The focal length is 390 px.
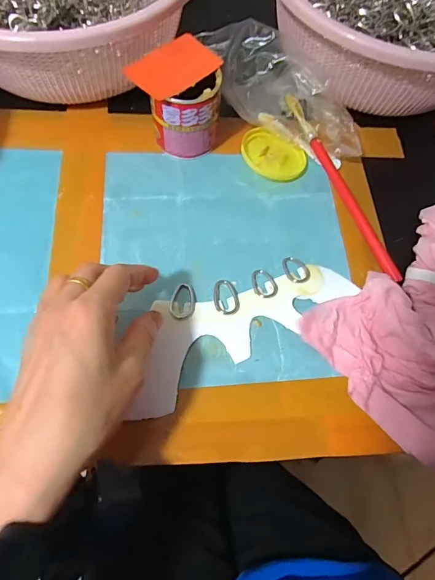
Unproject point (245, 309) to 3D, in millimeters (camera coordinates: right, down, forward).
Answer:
(24, 16, 328)

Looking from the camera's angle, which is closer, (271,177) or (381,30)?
(271,177)

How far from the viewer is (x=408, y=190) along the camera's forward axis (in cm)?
52.9

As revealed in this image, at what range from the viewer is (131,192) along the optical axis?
37.1 cm

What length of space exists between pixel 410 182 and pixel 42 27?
0.487 meters

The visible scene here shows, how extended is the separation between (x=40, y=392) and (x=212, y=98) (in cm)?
27.7

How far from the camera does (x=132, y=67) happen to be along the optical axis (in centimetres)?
33.4

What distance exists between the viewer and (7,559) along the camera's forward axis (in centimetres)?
17.3

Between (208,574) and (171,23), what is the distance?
1.883 feet

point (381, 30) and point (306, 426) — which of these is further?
point (381, 30)

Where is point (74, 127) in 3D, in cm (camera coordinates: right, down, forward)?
(-14.9, -17.0, 40.4)

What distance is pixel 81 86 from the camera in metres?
0.372

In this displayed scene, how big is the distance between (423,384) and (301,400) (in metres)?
0.092

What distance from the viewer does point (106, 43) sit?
1.121ft

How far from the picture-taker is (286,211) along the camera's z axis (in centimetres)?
37.2

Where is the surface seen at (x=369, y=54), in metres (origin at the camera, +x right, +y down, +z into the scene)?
(0.138, -0.213, 0.351)

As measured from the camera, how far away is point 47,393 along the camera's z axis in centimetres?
19.7

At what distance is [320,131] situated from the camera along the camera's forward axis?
0.400 m

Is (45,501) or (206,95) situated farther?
(206,95)

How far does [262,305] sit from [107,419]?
17.0 centimetres

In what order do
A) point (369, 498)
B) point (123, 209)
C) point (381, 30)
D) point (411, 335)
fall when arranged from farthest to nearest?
point (369, 498)
point (381, 30)
point (123, 209)
point (411, 335)

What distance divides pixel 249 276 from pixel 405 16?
1.323 feet

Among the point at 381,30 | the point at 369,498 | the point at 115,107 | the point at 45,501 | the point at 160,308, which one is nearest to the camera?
the point at 45,501
